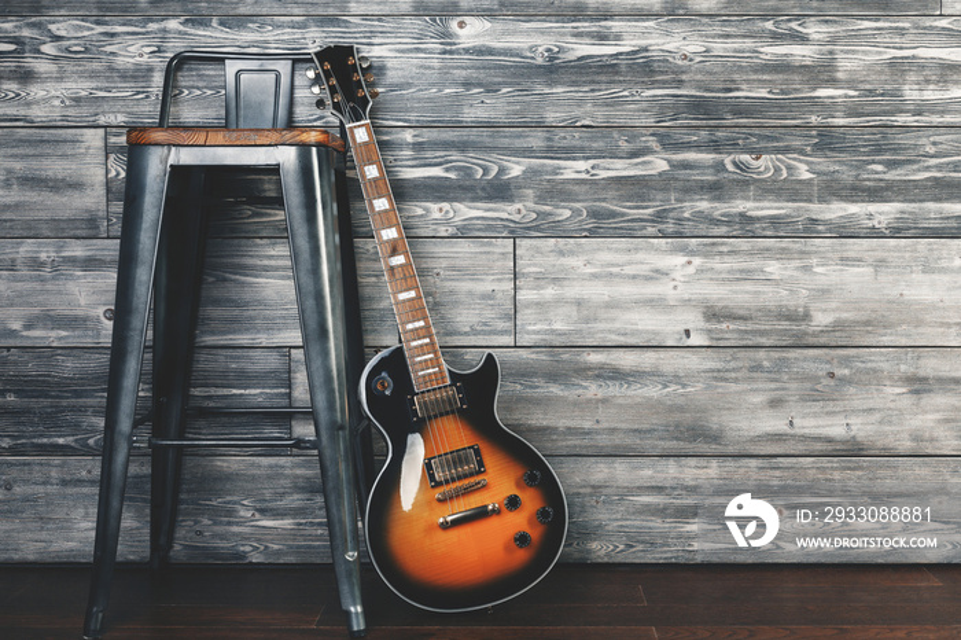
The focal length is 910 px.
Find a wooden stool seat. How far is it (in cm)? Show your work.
Location: (234, 138)
Edge pixels: (126, 135), (343, 143)
Size in the image = sqrt((343 - 126)^2 + (143 - 135)^2) = 217 px
True size ≈ 35.0 cm
Distance from the camera = focal length * true size / size in the image = 910 * 35.0 / 217 = 146.8 cm
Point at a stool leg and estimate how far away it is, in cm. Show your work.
Location: (175, 349)
Edge pixels: (158, 566), (188, 168)
Size in the image = sqrt((188 - 158)^2 + (566 - 168)^2) = 399 px
True size ≈ 72.7 cm
Distance from the camera = focal length * true size / size in the image = 910 * 72.7 / 399 = 165.8 cm
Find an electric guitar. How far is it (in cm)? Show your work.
Location: (440, 422)
Edge pixels: (332, 47), (489, 603)
Size in the image = sqrt((489 - 332)^2 + (603 - 47)^2) = 578 px
True size ≈ 97.5 cm
Distance from the camera = focal length * true size / size in the image = 910 * 97.5 / 578 = 153.5 cm
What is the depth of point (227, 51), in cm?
166.7
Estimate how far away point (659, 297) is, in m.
1.726
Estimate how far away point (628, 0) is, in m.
1.701
